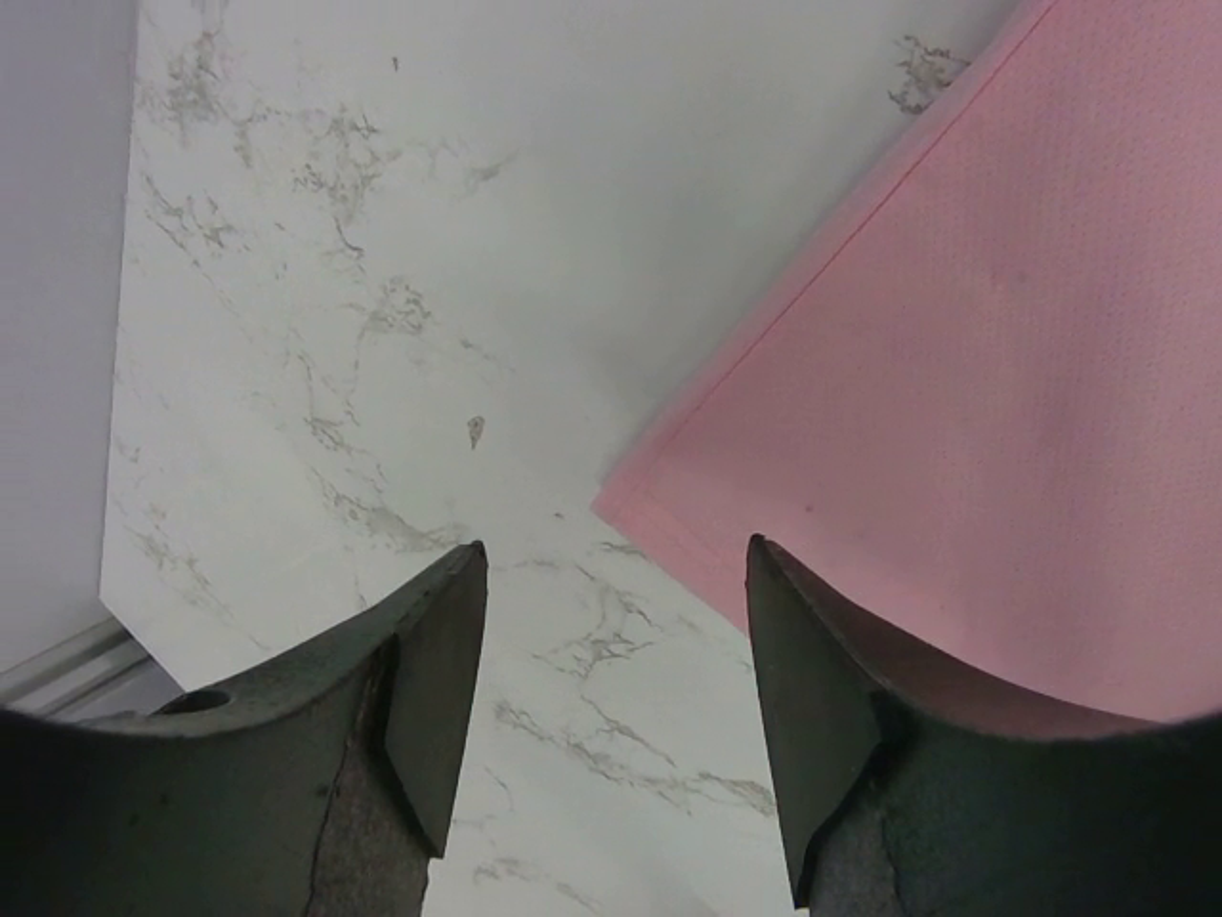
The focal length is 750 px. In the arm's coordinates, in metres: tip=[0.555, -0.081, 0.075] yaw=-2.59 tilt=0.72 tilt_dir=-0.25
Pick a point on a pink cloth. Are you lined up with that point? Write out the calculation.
Pink cloth: pixel (965, 409)
Going straight down, the gripper lands at: (729, 463)
Error right in the picture ≈ 0.053 m
Error up in the picture ≈ 0.024 m
Picture right, in the arm's axes = (cos(yaw), sin(yaw)) = (cos(-2.59), sin(-2.59)) = (-0.852, -0.524)
Picture up, in the arm's axes = (-sin(yaw), cos(yaw)) = (0.524, -0.852)
Move = error right × picture right + error up × picture up = 0.053 × (-0.852, -0.524) + 0.024 × (0.524, -0.852) = (-0.033, -0.048) m
New position = tip + move = (0.555, -0.081) + (-0.033, -0.048) = (0.522, -0.129) m
Length of the move = √((-0.033)² + (-0.048)²) = 0.058 m
Lined up (within 0.02 m)? 0.058 ≥ 0.02, so no
